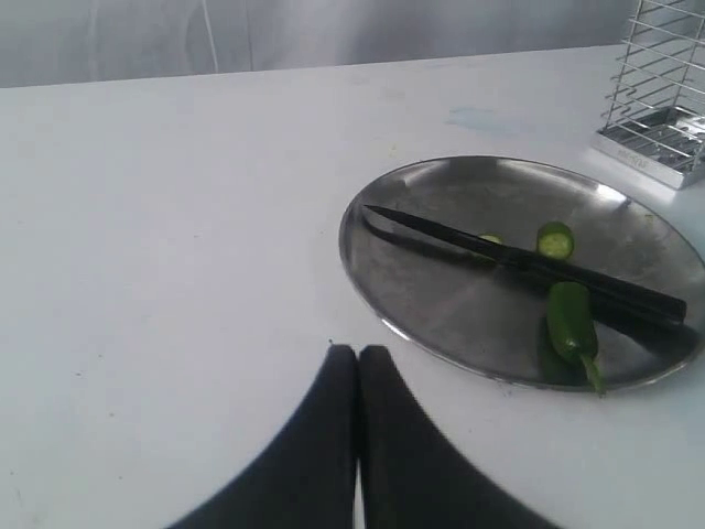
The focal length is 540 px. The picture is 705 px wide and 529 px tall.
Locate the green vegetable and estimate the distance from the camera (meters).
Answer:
[572,320], 0.323 meters

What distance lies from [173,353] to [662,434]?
0.864ft

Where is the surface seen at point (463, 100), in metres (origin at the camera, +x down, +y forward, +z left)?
(-0.170, 0.664, -0.137)

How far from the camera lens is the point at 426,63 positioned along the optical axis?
78.3cm

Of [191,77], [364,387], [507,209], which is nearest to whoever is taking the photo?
[364,387]

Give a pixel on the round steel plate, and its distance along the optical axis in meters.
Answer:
(441, 310), 0.349 meters

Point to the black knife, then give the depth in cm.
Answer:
[529, 266], 38.2 cm

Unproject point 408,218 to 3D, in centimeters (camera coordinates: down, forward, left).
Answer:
(-1.7, 42.4, -4.5)

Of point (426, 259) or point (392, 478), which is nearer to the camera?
point (392, 478)

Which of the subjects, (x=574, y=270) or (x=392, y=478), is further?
(x=574, y=270)

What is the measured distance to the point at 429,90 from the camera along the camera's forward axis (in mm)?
689

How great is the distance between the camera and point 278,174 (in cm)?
49.1

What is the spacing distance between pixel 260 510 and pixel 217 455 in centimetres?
21.6

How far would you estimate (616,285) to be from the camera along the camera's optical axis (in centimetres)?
36.3

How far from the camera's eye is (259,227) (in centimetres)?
41.9

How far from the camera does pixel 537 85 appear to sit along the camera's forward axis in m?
0.721

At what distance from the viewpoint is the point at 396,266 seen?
0.385 meters

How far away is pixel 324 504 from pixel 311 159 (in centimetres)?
47.1

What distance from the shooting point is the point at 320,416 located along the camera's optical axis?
8.6cm

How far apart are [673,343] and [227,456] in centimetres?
26.6
